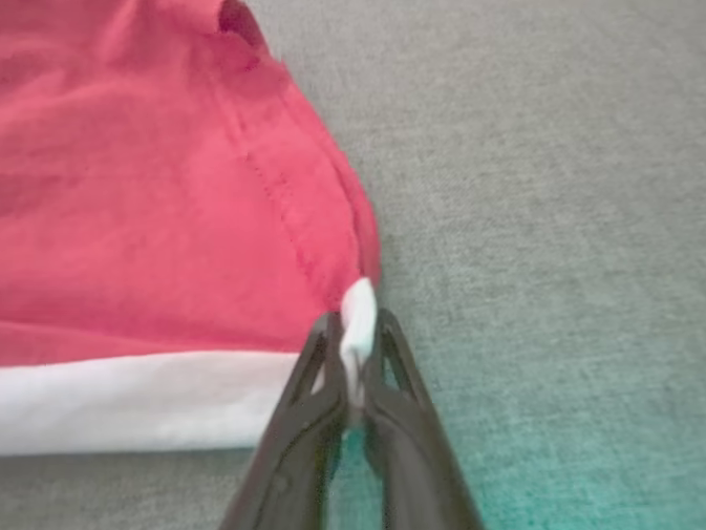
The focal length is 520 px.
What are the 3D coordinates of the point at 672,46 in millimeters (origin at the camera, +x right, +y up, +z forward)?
(112, 76, 181)

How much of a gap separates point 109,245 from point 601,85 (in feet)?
0.512

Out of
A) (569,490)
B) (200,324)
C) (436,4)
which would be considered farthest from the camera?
(436,4)

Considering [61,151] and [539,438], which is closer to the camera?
[539,438]

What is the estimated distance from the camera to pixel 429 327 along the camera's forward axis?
0.116 m

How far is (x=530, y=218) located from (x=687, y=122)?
0.065m

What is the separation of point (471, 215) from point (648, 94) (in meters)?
0.079

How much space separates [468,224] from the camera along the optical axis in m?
0.134

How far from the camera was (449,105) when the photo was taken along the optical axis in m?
0.169

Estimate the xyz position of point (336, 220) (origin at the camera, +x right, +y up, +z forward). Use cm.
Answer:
(-0.4, 1.0, 12.4)

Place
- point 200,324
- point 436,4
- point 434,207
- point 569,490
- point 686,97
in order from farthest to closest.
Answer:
point 436,4
point 686,97
point 434,207
point 200,324
point 569,490

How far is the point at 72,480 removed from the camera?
0.099 meters

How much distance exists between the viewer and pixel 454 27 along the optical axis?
203mm

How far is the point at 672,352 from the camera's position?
0.352 ft

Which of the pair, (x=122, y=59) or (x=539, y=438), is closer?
(x=539, y=438)

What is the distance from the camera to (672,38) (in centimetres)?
18.5

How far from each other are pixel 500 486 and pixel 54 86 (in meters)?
0.167

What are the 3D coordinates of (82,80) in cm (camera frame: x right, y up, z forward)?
(-8.5, 5.8, 16.3)

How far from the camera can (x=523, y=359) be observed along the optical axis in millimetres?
109

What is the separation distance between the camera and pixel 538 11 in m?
0.208

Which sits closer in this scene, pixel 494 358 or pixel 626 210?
pixel 494 358

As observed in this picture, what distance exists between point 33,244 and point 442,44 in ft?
0.501

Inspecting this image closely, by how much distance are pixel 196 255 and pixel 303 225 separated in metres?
0.027
